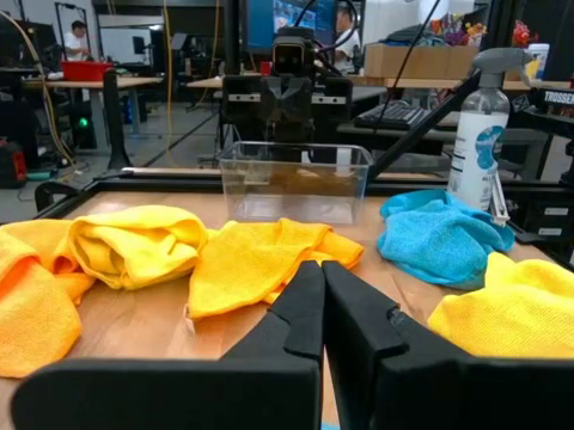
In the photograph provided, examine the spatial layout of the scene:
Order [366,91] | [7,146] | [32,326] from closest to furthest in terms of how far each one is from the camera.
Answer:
[32,326] < [366,91] < [7,146]

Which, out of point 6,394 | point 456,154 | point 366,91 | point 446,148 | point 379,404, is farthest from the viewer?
point 366,91

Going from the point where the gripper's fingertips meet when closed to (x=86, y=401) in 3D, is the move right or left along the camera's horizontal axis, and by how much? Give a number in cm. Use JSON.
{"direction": "left", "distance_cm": 2.8}

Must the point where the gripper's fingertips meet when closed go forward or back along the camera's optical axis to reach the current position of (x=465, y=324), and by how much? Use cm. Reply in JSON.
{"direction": "forward", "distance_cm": 22.9}

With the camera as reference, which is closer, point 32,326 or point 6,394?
point 6,394

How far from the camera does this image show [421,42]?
239.8 cm

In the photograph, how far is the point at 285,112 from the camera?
0.528m

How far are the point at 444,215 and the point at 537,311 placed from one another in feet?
0.754

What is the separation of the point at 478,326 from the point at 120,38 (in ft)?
19.263

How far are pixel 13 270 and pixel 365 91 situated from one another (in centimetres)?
132.2

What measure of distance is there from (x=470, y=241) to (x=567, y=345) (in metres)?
0.208

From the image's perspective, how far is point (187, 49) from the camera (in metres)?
5.350

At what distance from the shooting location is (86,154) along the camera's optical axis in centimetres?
450.6

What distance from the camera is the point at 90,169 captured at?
3.907 metres

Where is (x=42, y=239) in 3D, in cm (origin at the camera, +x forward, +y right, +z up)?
(43.6, -27.9, -2.8)

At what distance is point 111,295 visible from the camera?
16.59 inches

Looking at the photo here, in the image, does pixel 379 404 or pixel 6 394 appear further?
pixel 6 394

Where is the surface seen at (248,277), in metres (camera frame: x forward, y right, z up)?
(0.430, -0.043, -0.070)

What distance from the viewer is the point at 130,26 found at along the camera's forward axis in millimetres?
5103

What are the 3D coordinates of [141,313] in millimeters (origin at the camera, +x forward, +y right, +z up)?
(393, -149, -101)

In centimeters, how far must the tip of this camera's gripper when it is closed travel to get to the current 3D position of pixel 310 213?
51.1

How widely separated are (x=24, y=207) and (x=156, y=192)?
2.914 m

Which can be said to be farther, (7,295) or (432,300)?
(432,300)

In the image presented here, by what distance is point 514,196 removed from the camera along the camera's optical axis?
76.9cm

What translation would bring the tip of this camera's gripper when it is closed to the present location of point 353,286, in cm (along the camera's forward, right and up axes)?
(-2.2, 0.6, 0.4)

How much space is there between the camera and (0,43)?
3562 mm

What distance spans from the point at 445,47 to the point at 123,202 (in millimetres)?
2273
